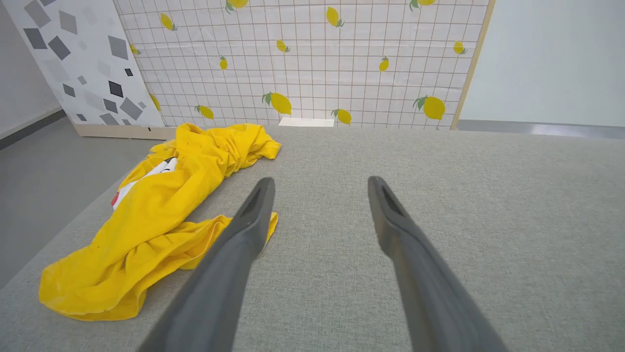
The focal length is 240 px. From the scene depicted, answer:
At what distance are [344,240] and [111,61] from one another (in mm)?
1204

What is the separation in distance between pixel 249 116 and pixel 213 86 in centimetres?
17.8

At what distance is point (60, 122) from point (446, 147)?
2.111m

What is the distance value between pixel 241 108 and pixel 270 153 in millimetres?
722

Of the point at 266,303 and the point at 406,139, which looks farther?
the point at 406,139

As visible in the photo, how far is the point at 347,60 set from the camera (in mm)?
829

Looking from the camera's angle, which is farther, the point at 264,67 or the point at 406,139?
the point at 264,67

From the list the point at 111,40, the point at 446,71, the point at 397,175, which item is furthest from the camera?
the point at 111,40

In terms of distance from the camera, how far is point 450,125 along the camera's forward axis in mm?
916

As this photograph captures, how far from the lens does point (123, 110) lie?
42.24 inches

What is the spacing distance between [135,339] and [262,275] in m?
0.107

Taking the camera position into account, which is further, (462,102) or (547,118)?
(547,118)

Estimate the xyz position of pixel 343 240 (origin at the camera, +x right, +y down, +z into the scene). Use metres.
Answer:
(0.030, 0.072, 0.232)

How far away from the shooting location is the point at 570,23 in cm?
81.5

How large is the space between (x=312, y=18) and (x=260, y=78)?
282 mm

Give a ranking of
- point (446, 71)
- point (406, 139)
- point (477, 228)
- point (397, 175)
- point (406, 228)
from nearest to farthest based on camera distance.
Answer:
point (406, 228) < point (477, 228) < point (397, 175) < point (406, 139) < point (446, 71)

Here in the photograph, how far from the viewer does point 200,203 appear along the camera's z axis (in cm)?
28.6

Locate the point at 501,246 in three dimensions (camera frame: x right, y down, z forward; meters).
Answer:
(0.180, 0.076, 0.219)

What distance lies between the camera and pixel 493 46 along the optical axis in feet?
2.956

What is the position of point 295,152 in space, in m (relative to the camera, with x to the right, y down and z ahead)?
(-0.026, -0.023, 0.368)

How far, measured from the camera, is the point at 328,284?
0.660ft

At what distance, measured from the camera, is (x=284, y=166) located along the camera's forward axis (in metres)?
0.337

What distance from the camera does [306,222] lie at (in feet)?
0.832
